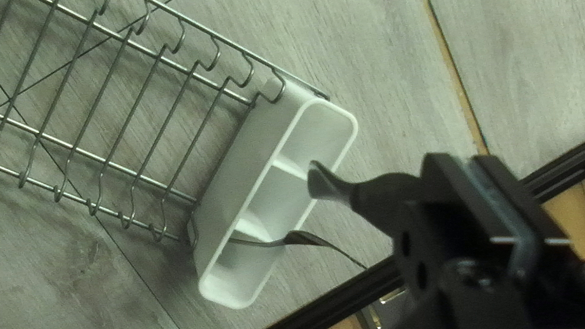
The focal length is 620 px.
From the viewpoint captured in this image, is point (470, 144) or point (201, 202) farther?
point (470, 144)

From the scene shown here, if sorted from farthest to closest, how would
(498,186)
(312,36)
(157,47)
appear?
(312,36), (157,47), (498,186)

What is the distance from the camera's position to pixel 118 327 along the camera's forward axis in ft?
1.711

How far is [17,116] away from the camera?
436 millimetres

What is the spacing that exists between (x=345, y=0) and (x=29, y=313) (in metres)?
0.357

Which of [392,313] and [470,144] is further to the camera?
[392,313]

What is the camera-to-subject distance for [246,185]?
417 millimetres

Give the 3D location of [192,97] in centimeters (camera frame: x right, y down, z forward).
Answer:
(-7.7, -5.1, 47.2)

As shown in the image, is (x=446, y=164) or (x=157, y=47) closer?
(x=446, y=164)

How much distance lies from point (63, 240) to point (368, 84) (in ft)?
0.904

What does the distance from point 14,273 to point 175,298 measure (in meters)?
0.136

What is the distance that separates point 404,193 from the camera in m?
0.171

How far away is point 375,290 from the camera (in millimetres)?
575

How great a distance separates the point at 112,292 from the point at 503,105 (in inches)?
14.58

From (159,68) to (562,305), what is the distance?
14.98 inches

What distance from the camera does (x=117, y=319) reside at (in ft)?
1.702

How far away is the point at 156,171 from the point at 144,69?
0.080m

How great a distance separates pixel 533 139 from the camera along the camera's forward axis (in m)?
0.587

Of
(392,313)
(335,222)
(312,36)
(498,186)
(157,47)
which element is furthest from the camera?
(392,313)

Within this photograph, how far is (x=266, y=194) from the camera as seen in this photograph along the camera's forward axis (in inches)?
17.21

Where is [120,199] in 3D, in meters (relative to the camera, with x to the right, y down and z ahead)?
(-0.136, 0.028, 0.482)

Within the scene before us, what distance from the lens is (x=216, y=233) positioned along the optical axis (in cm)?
42.9

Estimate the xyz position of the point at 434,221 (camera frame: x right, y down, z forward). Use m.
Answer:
(0.031, 0.013, 0.142)
